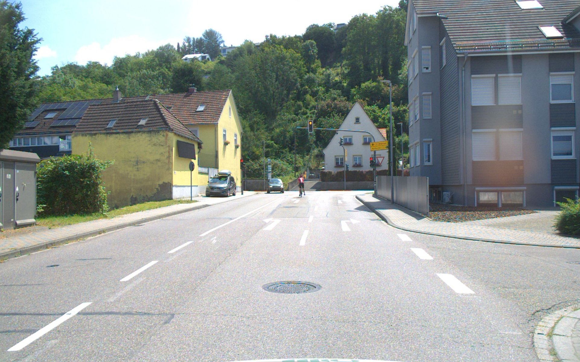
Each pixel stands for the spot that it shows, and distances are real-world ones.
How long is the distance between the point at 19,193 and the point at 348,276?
1155 centimetres

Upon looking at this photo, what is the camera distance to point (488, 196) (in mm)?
24352

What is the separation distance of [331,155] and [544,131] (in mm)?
45964

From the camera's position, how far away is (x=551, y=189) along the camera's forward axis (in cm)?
2402

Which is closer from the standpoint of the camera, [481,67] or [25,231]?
[25,231]

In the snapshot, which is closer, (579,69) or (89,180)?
(89,180)

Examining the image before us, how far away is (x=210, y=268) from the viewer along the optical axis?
8462mm

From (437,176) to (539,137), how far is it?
20.6 feet

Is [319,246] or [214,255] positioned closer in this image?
[214,255]

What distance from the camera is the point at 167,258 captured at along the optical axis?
980 centimetres

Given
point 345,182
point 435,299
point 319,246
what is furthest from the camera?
point 345,182

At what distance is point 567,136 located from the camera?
23925 millimetres

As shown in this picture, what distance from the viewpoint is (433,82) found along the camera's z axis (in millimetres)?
28889

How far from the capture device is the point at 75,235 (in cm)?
1333

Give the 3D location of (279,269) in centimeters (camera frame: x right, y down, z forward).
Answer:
(-18, 143, 824)

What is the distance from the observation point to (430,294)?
6.51 m

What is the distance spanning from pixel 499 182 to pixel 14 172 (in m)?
20.9

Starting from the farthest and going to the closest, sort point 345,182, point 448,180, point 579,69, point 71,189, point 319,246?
point 345,182, point 448,180, point 579,69, point 71,189, point 319,246

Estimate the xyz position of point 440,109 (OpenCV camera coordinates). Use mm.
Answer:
(8899, -4031, 28841)

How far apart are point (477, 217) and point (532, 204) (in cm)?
816

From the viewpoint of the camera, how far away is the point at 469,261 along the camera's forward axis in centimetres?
911

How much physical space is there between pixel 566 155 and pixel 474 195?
15.9 feet

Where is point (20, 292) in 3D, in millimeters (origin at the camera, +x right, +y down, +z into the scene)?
(-3882, 1533, 7083)
